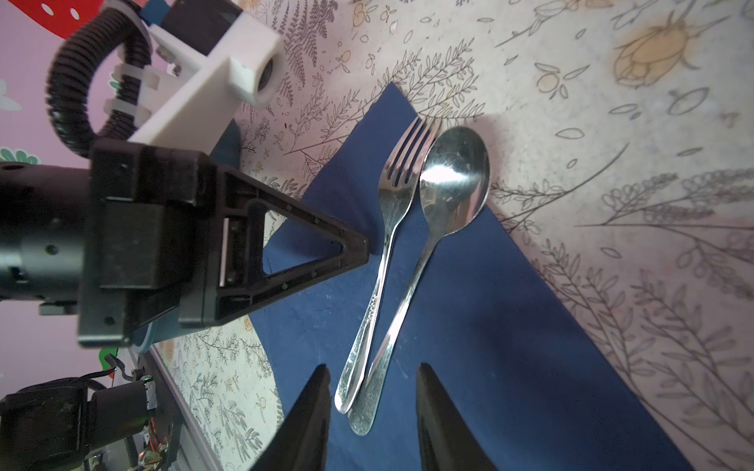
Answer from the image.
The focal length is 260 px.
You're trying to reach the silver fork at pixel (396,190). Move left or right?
Right
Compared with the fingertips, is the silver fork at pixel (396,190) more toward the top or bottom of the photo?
Top
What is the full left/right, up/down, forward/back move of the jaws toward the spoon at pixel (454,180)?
3.8 cm right, 5.2 cm up, 5.3 cm forward
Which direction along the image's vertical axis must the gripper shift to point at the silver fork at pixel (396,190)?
Up
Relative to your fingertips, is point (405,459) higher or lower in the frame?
Lower
